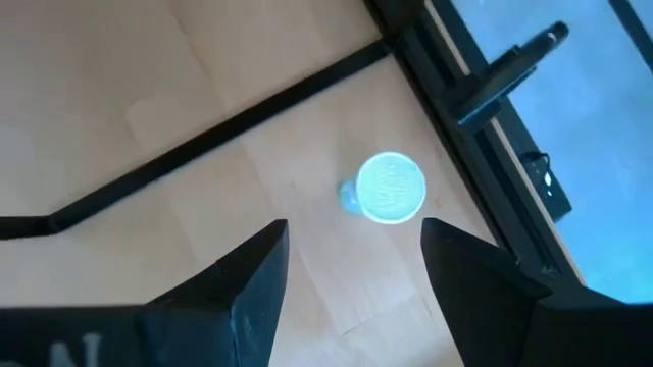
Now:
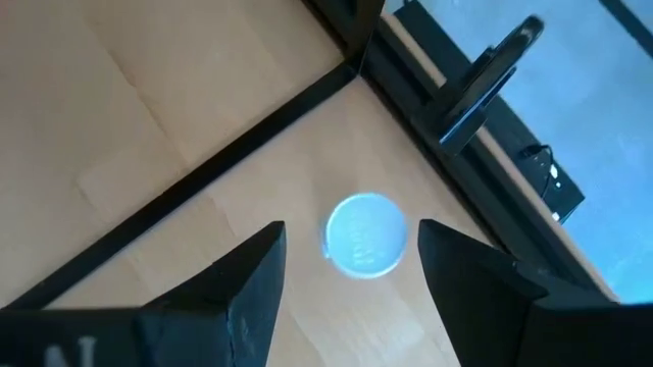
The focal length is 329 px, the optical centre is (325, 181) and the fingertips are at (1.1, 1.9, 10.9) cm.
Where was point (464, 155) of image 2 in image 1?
[477, 140]
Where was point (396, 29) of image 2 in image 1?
[434, 16]
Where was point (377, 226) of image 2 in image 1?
[402, 181]
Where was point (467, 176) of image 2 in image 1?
[476, 159]
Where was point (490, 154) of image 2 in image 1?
[500, 143]
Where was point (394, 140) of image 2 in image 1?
[414, 117]
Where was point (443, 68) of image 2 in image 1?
[467, 60]
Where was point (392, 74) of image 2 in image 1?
[423, 57]
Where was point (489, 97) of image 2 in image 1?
[507, 90]
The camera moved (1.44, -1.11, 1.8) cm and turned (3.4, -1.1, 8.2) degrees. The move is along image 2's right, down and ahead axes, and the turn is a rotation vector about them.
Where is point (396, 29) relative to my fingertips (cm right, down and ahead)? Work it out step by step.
Match in image 1: (434, 16)
Lens distortion: small
With the camera's turn undone = (434, 16) rotated by (-3.4, 1.1, -8.2) degrees = (415, 25)
Parallax in x = 415 - 396 = 19 px
Pixels from centre = 415 - 325 = 90 px
Depth = (focal length · move right - pixels from centre · move ahead) / parallax = (329 · 1.44 - 90 · 1.8) / 19 = (473.76 - 162) / 19 = 311.76 / 19 = 16.4 cm
Right of the camera = (x - centre x) · depth / focal length = (396 - 325) · 16.4 / 329 = 3.5 cm
Down from the camera = (y - centre y) · depth / focal length = (29 - 181) · 16.4 / 329 = -7.6 cm
Offset = (right, down, depth) - fingertips = (3.5, -7.6, 16.4) - (1.1, 1.9, 10.9) = (2.4, -9.5, 5.5) cm
Is that point where the fingertips would close? no
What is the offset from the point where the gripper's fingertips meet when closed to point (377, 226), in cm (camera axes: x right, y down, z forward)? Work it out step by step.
Match in image 1: (402, 181)
Lens distortion: small
With the camera's turn undone = (402, 181) rotated by (-3.4, 1.1, -8.2) degrees = (409, 189)
Parallax in y = 189 - 226 = -37 px
Pixels from centre = 189 - 181 = 8 px
Depth = (focal length · move down - pixels from centre · move ahead) / parallax = (329 · (-1.11) - 8 · 1.8) / (-37) = (-365.19 - 14.4) / (-37) = -379.59 / (-37) = 10.3 cm
Right of the camera = (x - centre x) · depth / focal length = (377 - 325) · 10.3 / 329 = 1.6 cm
Down from the camera = (y - centre y) · depth / focal length = (226 - 181) · 10.3 / 329 = 1.4 cm
Offset = (right, down, depth) - fingertips = (1.6, 1.4, 10.3) - (1.1, 1.9, 10.9) = (0.5, -0.5, -0.6) cm
Is that point where the fingertips would close? yes
